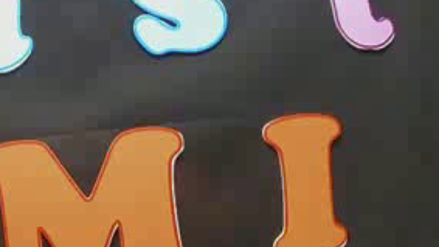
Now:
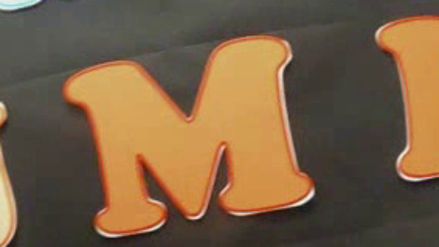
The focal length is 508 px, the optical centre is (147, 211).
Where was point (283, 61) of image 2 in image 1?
[176, 151]
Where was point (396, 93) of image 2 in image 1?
[276, 184]
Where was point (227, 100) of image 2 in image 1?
[123, 183]
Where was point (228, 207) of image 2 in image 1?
out of view
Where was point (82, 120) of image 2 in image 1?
out of view
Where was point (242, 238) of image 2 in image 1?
out of view
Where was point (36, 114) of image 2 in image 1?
out of view
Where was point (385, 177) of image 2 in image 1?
out of view
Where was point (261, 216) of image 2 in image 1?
out of view
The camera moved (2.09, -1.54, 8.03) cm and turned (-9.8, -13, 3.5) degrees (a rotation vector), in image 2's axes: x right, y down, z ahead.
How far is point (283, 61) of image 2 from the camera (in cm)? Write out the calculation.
Match in image 1: (176, 151)
Lens distortion: too large to triangulate
Depth by eye ≈ 79.6 cm
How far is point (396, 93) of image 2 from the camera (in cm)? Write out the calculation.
Match in image 1: (276, 184)
Lens distortion: too large to triangulate
Depth by eye ≈ 78.3 cm
